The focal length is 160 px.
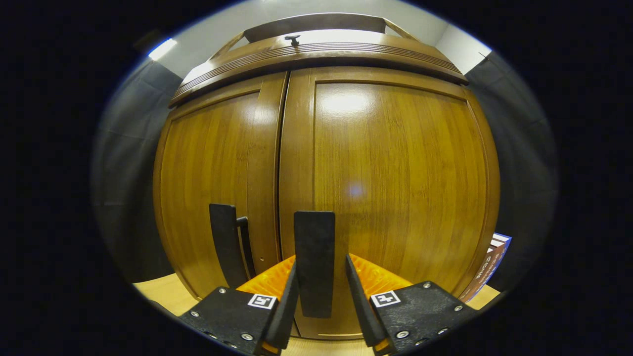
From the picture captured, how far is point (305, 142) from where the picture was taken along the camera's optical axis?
15.2cm

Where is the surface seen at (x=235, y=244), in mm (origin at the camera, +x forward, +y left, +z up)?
(117, 74, -63)

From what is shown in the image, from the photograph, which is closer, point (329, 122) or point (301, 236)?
point (301, 236)

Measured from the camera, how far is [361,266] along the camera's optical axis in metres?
0.111

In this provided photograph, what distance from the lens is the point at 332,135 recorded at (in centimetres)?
14.9

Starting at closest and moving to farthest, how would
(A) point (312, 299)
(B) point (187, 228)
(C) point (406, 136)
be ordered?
(A) point (312, 299), (C) point (406, 136), (B) point (187, 228)

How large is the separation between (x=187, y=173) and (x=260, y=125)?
139 mm

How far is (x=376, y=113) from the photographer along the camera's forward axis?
144 mm

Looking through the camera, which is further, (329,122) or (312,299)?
(329,122)

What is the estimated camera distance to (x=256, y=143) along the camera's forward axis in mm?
159

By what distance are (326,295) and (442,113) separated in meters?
0.256

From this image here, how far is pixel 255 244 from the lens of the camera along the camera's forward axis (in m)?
0.152

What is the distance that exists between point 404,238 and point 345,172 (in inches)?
3.82

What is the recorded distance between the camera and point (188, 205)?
6.72 inches

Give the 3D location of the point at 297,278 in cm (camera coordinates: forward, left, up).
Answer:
(11.1, 1.7, -9.3)

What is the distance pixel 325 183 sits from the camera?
14.7 cm

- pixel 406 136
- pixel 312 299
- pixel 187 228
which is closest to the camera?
pixel 312 299

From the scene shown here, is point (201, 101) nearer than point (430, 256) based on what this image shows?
No

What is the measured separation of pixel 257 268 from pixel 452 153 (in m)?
0.270

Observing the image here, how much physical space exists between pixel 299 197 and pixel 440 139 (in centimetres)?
17.0

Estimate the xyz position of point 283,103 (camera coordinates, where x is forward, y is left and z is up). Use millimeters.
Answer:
(160, 40, 103)

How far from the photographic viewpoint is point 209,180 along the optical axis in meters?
0.167

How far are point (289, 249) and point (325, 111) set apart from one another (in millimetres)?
167
